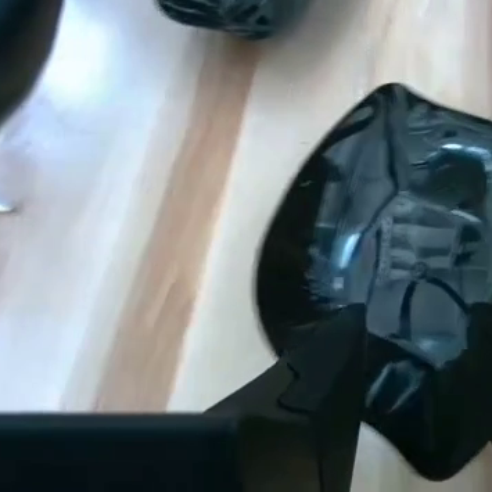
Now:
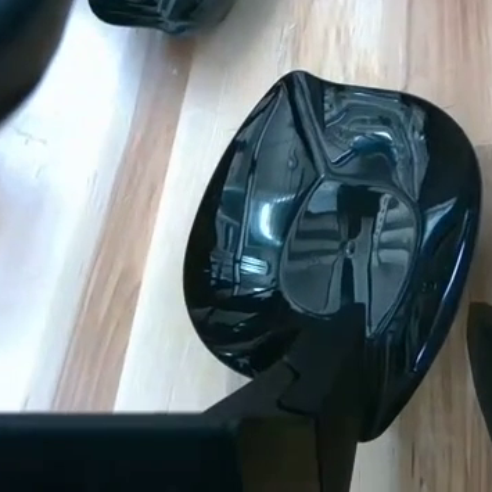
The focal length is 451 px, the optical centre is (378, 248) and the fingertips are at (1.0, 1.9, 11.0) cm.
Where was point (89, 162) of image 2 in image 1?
[136, 161]
